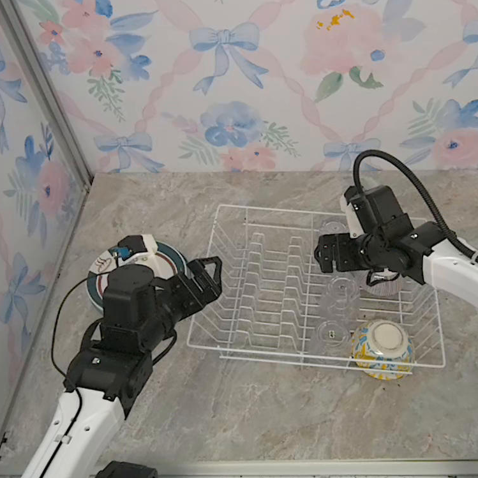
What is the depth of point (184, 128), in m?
1.15
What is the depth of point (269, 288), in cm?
102.4
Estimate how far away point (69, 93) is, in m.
1.06
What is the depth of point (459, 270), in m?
0.59
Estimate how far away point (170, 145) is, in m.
1.18
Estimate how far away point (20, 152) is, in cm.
98.0
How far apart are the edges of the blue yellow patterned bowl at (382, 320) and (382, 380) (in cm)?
10.8
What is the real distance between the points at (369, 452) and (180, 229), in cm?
62.9
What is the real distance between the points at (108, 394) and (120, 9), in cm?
73.6
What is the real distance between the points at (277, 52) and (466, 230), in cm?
59.2
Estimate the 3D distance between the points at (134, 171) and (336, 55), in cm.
59.8
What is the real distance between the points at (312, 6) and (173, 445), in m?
0.85
